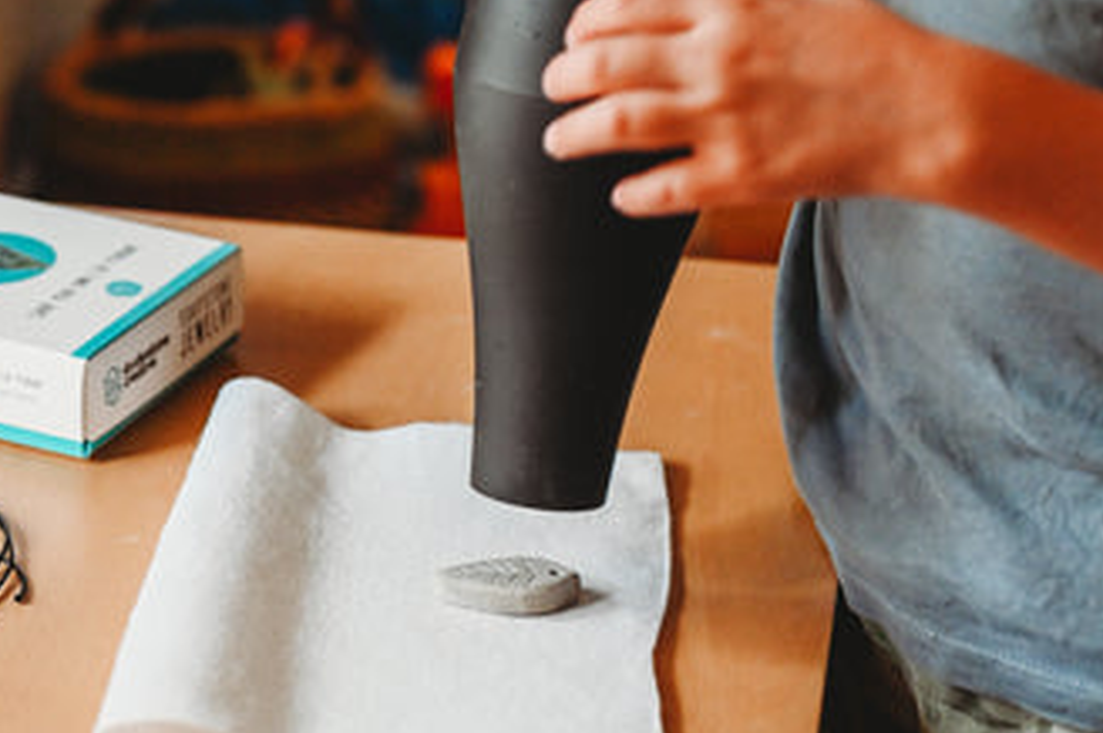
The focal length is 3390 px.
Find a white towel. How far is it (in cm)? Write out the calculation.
Location: (371, 633)
Endpoints: (142, 593), (654, 674)
Size in pixels = √((654 − 142)² + (674 − 593)²) = 518 px
True size ≈ 16.6 cm
Distance = focal length × true size / size in pixels = 3390 × 16.6 / 518 = 108.6 cm
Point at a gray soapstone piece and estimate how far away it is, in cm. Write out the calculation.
Location: (512, 586)
Endpoints: (438, 583), (576, 586)
Size in pixels = √((576 − 438)² + (586 − 583)²) = 138 px
True size ≈ 4.5 cm
Distance = focal length × true size / size in pixels = 3390 × 4.5 / 138 = 110.5 cm
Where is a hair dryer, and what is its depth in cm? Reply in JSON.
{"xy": [536, 200], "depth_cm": 104.3}
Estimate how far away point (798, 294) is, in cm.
120.5
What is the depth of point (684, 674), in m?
1.103
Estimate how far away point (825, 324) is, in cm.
118.6
